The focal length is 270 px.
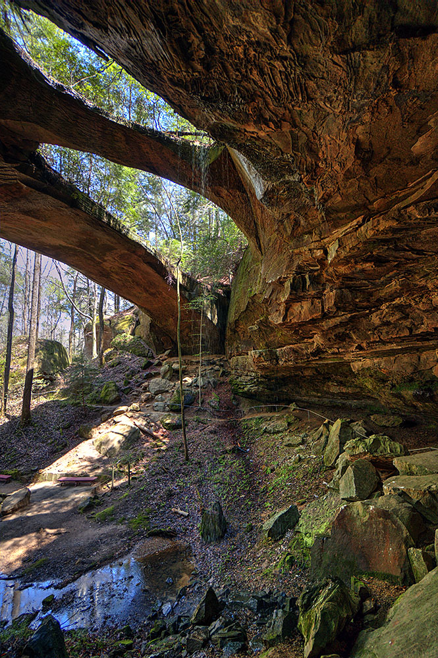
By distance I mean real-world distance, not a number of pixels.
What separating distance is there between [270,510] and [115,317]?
2010 cm

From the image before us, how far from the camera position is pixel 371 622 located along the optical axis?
2957 mm

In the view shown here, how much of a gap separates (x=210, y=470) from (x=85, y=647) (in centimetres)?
501

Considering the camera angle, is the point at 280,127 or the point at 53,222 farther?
the point at 53,222

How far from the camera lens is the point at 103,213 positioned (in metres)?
10.3

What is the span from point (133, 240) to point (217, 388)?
8.08 meters

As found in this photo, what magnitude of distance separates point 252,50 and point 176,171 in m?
7.33

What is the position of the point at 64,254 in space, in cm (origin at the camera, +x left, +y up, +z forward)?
(660, 319, 1154)

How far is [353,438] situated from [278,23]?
292 inches

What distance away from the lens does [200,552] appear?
5750 millimetres

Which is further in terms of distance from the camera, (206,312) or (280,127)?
(206,312)

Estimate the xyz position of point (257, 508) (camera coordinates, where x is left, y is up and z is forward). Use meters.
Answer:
(-0.94, -4.35, 6.56)

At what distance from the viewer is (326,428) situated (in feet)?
26.1

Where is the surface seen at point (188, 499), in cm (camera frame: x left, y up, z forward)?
(87, -480, 764)

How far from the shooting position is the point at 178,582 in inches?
200

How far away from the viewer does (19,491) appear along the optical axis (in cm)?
828

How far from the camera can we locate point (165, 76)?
2898mm

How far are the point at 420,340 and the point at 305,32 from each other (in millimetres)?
5849

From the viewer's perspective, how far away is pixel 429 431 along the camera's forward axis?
7305mm

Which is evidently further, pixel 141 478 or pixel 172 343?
pixel 172 343

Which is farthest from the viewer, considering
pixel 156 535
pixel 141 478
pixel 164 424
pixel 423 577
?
pixel 164 424

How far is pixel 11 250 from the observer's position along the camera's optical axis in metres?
18.7

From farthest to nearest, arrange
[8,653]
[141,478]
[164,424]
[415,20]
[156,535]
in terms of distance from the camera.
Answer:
[164,424], [141,478], [156,535], [8,653], [415,20]
